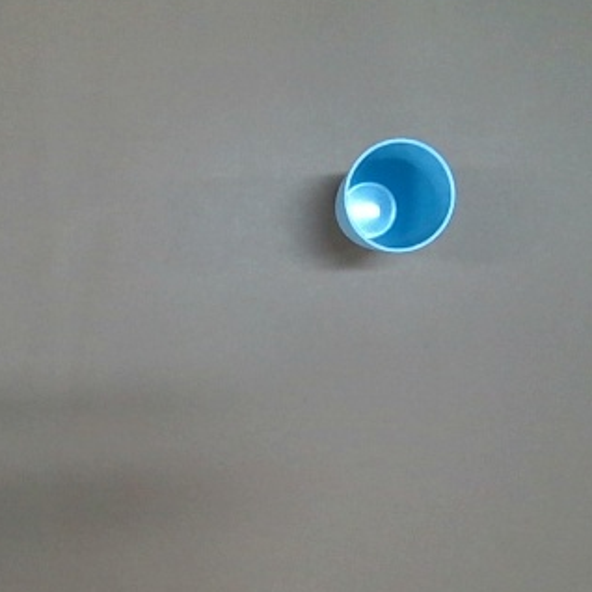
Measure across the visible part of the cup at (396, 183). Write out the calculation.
True span ≈ 9.1 cm
Edges: (396, 138), (396, 252)
Apparent span = 252 - 138 = 114 px
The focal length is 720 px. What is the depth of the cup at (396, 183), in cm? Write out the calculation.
Depth = focal length * true span / apparent span = 720 * 9.1 / 114 = 57.5 cm
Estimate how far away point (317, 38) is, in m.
0.59
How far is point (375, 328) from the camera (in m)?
0.62
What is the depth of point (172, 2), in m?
0.59
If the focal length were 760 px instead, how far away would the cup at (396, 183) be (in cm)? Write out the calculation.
Depth = focal length * true span / apparent span = 760 * 9.1 / 114 = 60.7 cm
